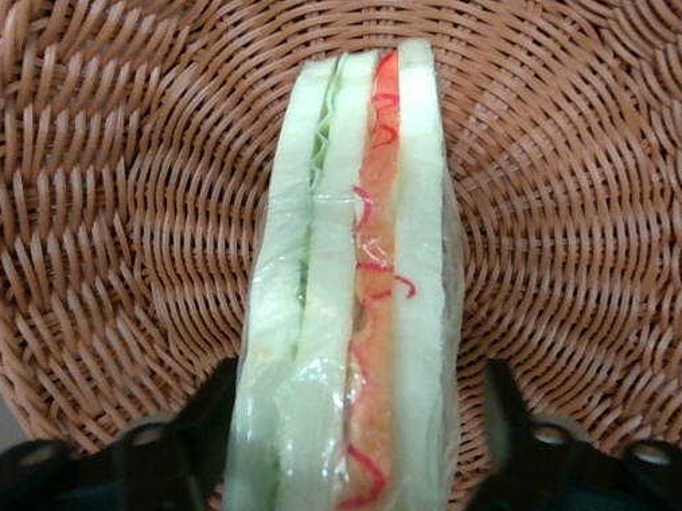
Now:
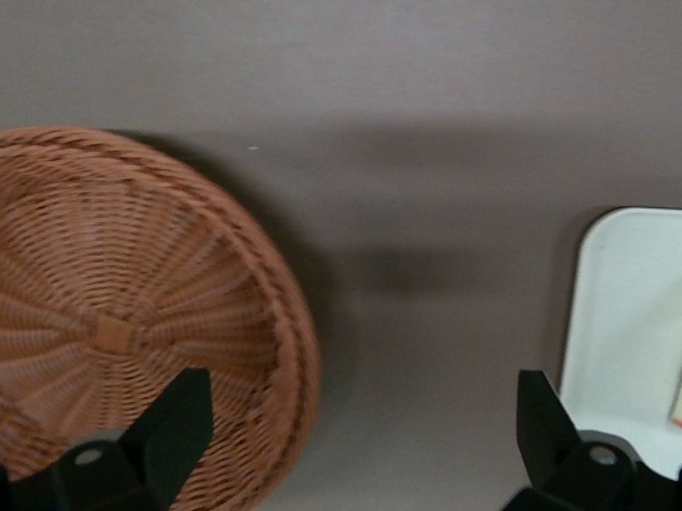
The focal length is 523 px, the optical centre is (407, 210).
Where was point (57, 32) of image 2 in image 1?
out of view
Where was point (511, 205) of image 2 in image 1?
out of view
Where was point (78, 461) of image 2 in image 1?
on the gripper
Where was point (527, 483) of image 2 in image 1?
on the gripper
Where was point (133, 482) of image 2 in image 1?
on the gripper
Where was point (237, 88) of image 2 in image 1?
out of view
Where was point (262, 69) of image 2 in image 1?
out of view
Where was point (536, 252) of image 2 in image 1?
out of view
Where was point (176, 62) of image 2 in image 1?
out of view
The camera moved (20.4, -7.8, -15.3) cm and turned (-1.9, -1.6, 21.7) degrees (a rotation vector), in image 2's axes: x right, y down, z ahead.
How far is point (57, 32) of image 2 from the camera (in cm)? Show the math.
Same point in image 1: out of view, so can't triangulate
Depth by eye ≈ 32.6 cm
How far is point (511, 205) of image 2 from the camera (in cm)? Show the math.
Same point in image 1: out of view, so can't triangulate
Depth by eye ≈ 35.2 cm
